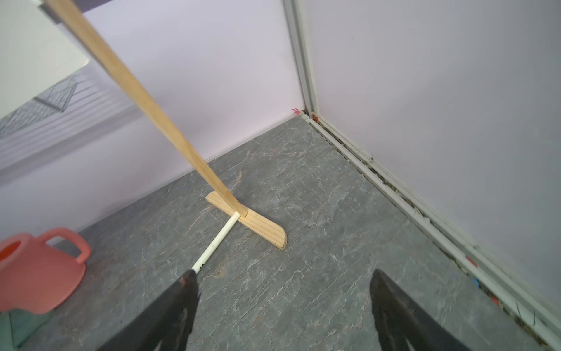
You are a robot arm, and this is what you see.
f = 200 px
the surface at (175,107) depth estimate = 47.4 centimeters
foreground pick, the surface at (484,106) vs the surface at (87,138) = The surface at (484,106)
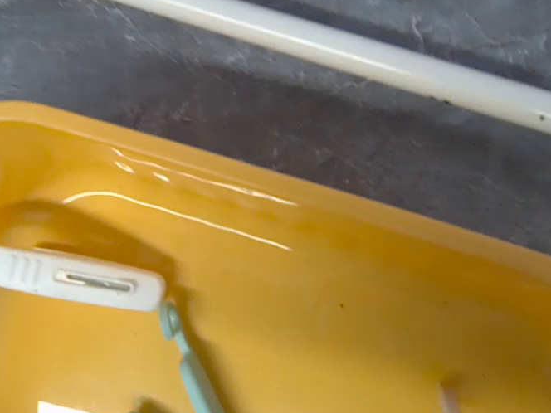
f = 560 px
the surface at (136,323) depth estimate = 21.7 centimeters
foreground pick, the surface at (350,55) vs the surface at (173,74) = The surface at (350,55)
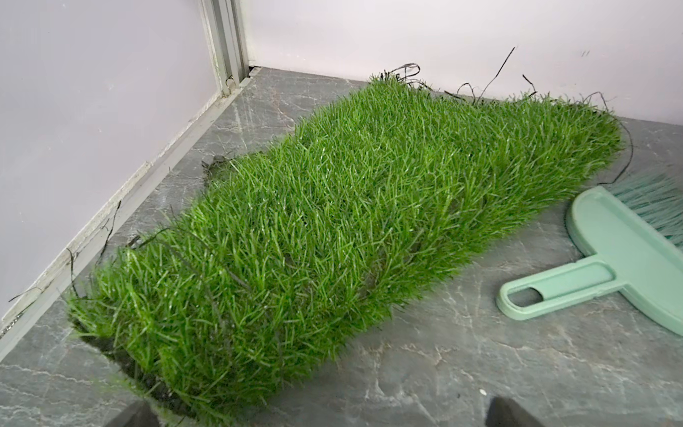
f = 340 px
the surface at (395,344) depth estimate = 19.3 centimeters
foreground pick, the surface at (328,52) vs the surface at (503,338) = The surface at (503,338)
